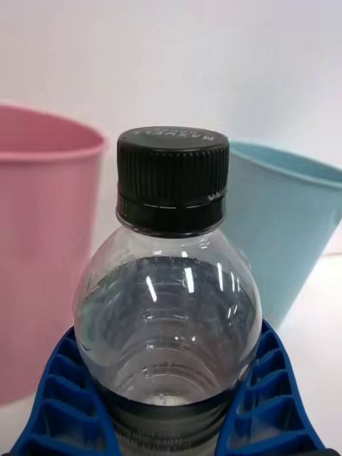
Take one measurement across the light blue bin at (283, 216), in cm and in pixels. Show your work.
True span ≈ 23.2 cm
Opposite edges: (270, 323), (289, 153)
Span in the image = √((289 - 270)² + (323 - 153)²) = 171 px
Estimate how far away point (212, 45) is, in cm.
29.9
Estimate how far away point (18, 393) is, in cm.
24.5
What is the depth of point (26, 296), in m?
0.20
